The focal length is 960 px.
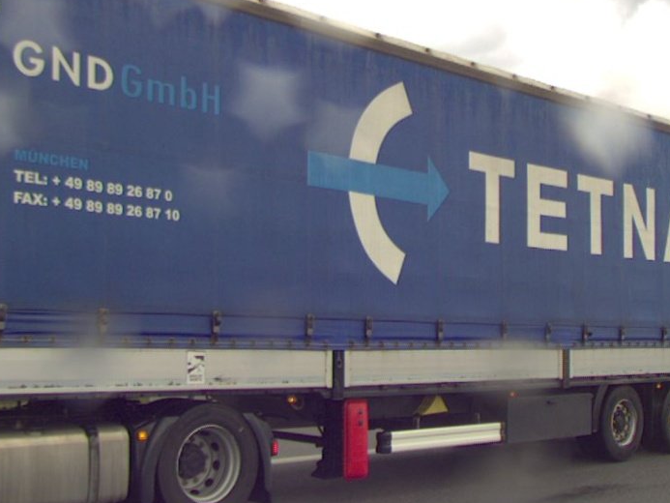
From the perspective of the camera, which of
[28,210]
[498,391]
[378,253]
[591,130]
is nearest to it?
[28,210]

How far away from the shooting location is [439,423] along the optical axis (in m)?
9.20

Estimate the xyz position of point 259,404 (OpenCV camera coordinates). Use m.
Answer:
(-0.79, 1.56, 10.03)

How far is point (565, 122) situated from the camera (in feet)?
34.5

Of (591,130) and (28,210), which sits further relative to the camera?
(591,130)

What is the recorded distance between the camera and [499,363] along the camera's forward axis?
950 centimetres

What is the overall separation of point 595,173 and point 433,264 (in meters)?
2.79

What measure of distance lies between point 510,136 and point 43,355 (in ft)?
17.8

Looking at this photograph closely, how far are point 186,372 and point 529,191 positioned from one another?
4532 mm

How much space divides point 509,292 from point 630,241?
2.34m

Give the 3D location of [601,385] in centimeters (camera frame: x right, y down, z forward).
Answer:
(307, 149, 1100)

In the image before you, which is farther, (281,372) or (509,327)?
(509,327)

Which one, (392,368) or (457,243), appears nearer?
(392,368)

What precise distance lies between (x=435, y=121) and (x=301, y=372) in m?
2.77

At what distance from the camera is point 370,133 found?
28.0 feet

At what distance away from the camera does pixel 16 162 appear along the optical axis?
251 inches

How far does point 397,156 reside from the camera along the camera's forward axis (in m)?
8.77

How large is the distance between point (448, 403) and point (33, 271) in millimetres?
4484

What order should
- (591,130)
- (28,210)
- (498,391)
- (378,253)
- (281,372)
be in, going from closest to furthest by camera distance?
(28,210)
(281,372)
(378,253)
(498,391)
(591,130)

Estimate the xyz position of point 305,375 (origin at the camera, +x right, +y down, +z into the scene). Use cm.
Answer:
(-24, 99, 785)

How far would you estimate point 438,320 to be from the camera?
902 centimetres

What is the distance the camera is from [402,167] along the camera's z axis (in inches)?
346

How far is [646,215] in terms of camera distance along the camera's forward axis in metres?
11.5
